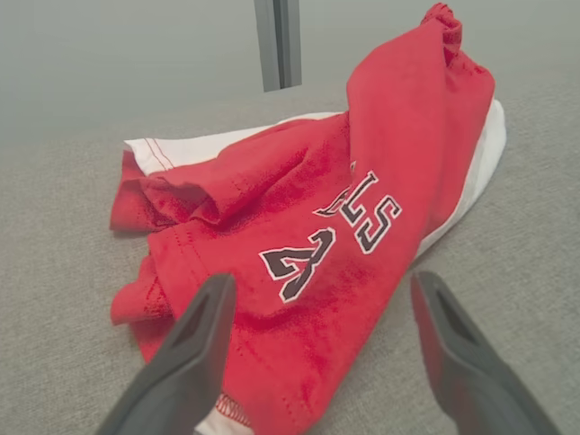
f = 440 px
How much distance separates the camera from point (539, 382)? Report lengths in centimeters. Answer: 15.3 cm
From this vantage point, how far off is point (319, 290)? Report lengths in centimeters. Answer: 15.3 cm
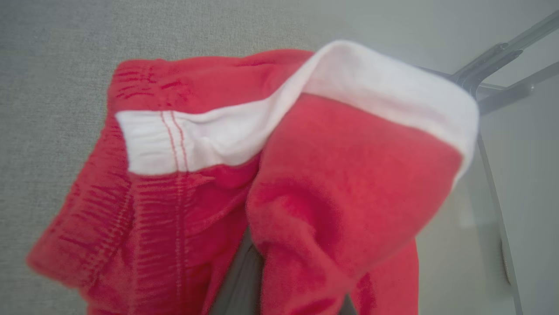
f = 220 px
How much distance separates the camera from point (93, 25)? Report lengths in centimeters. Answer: 16.1 cm
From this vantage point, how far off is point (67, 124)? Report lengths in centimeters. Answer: 13.5 cm
